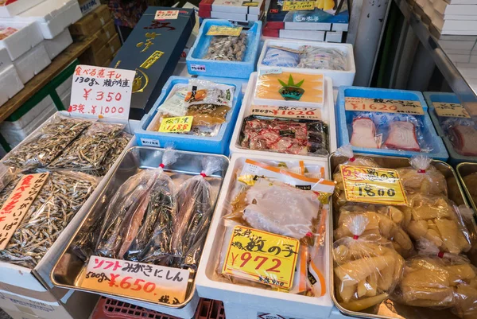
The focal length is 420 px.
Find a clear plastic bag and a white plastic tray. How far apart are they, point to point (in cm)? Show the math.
Clear plastic bag: pixel (194, 214), depth ≈ 83.7 cm
White plastic tray: pixel (247, 112), depth ≈ 103.9 cm
Gap in the image plane ≈ 25.4 cm
Depth gap = 103.9 − 83.7 = 20.2 cm
Total distance = √(gap in the image plane² + depth gap²) = √(25.4² + 20.2²) = 32.5 cm
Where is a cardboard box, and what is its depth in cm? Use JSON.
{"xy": [153, 55], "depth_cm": 125.0}
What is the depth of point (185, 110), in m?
1.020
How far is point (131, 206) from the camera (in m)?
0.845
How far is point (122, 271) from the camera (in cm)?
74.0
